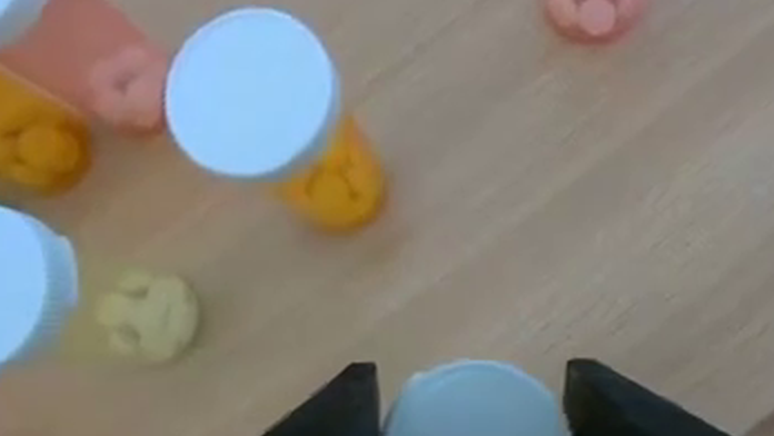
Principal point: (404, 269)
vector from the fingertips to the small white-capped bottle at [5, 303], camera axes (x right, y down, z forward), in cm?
[-7.1, -1.4, -0.1]

